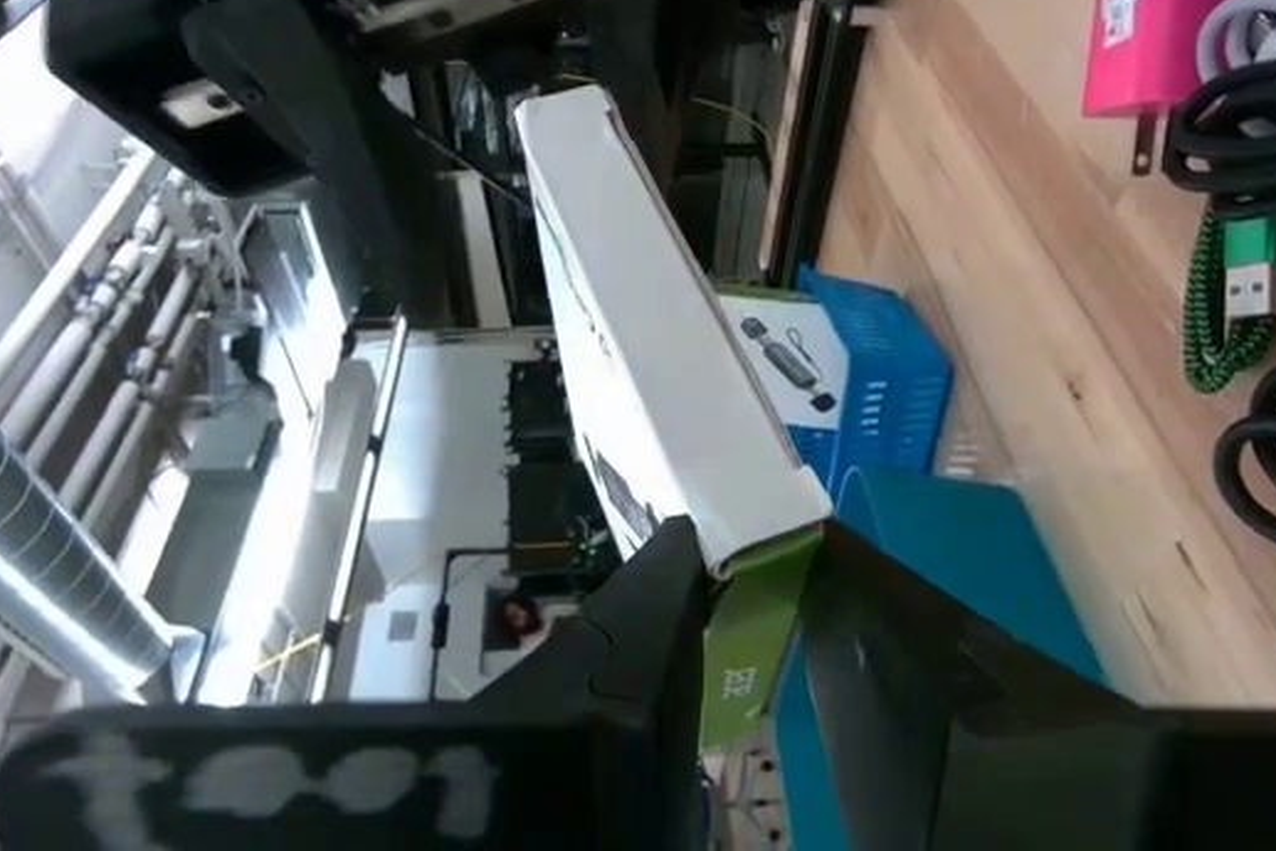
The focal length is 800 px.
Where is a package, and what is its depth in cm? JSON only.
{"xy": [684, 445], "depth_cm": 9.6}
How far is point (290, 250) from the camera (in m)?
4.840
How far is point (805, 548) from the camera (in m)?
0.096
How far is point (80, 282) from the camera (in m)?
3.378
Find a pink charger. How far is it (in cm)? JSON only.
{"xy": [1156, 3], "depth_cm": 20.2}
